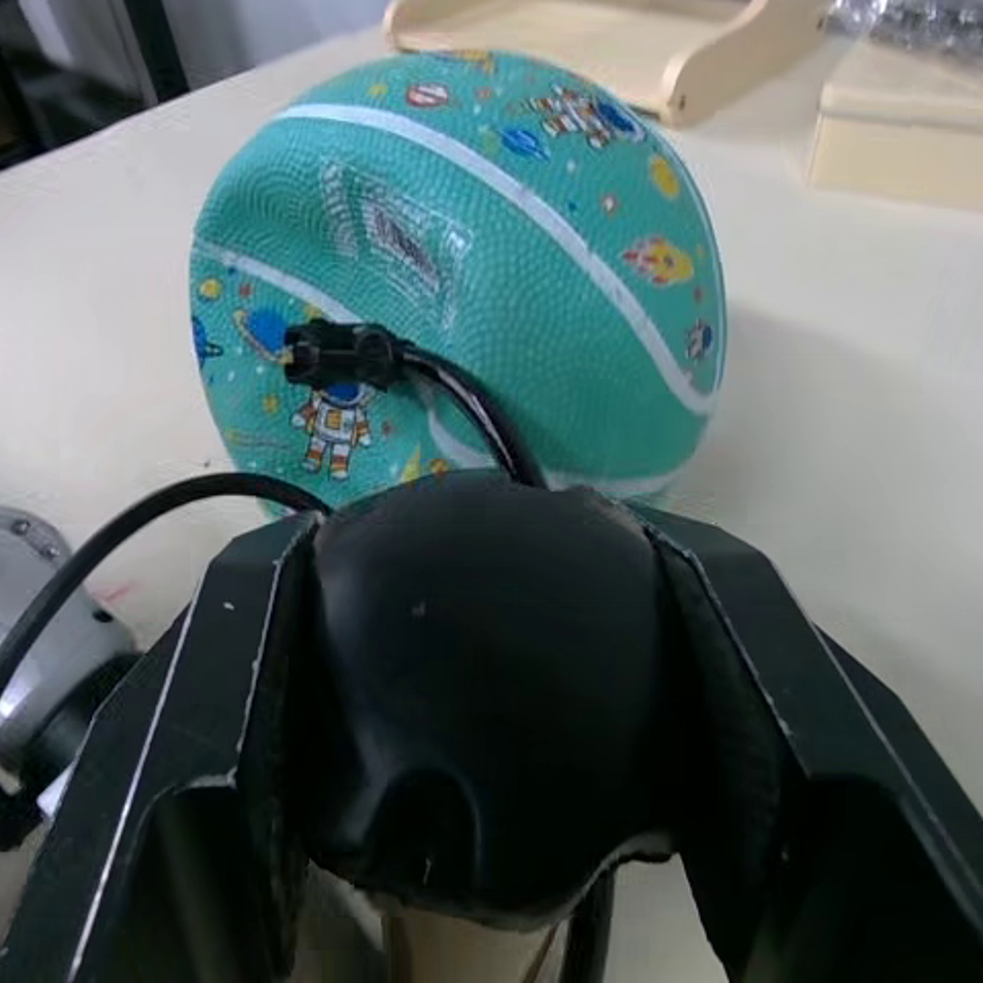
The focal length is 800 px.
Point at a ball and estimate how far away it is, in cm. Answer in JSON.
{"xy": [476, 203], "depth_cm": 20.5}
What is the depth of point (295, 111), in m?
0.24
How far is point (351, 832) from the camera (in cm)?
6.3
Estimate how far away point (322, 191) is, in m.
0.23
